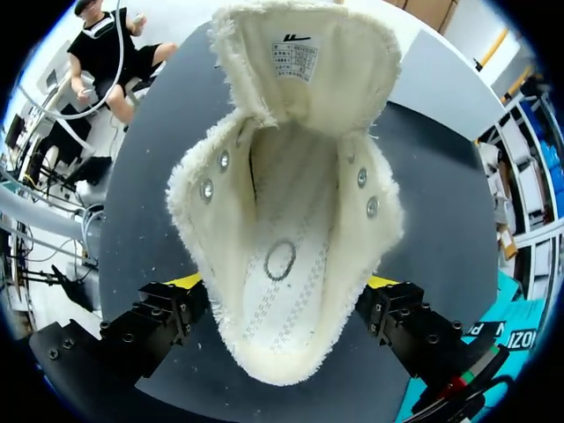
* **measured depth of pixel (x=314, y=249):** 14.8 centimetres
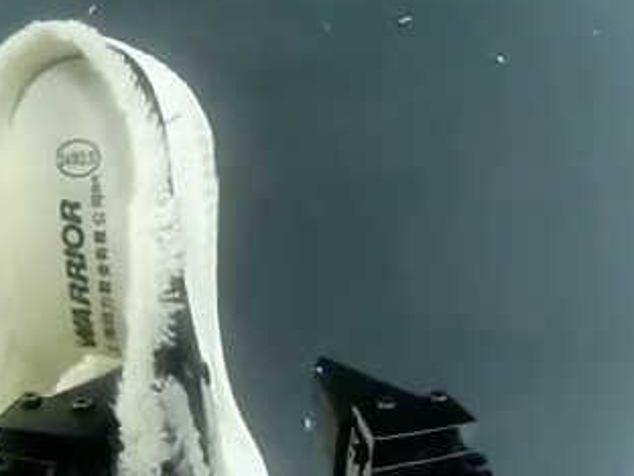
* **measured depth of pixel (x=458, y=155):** 14.4 centimetres
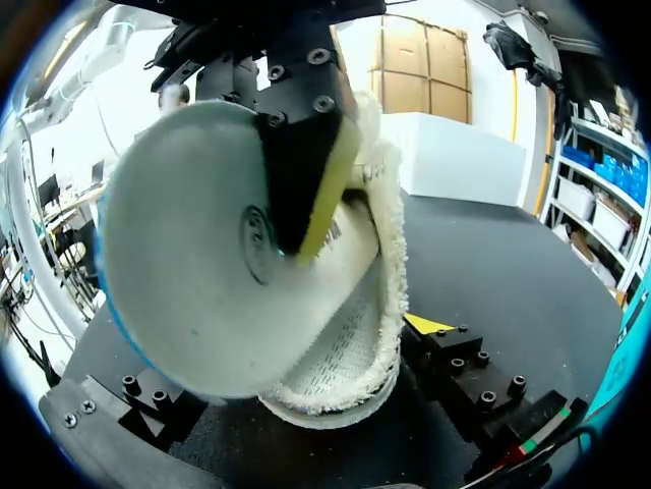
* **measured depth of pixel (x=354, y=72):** 113.2 centimetres
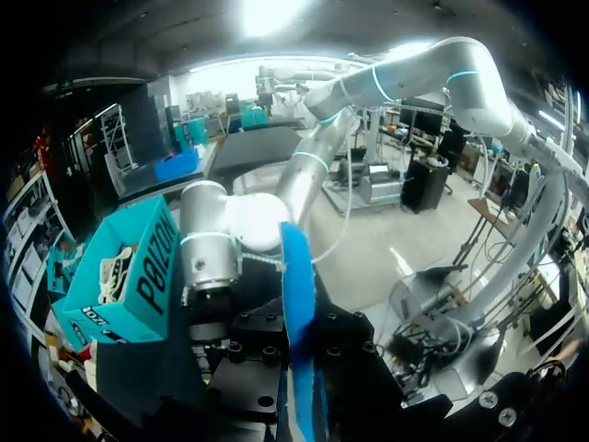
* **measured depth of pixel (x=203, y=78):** 386.4 centimetres
